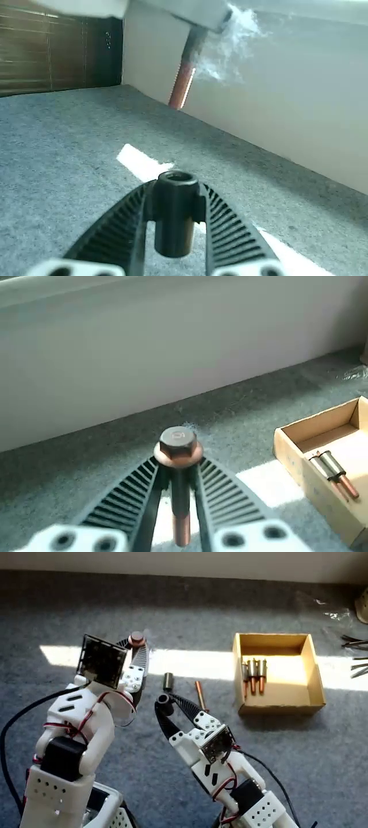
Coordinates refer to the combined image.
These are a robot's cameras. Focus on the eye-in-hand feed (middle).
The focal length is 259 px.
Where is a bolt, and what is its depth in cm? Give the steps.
Location: (179, 447)
Endpoints: (160, 442), (196, 440)
Apparent size = √((196 − 160)² + (442 − 440)²) = 36 px
True size ≈ 1.7 cm
Distance from the camera = focal length × true size / apparent size = 259 × 1.7 / 36 = 12.2 cm
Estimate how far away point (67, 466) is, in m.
0.430
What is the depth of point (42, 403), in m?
0.447
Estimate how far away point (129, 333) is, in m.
0.422
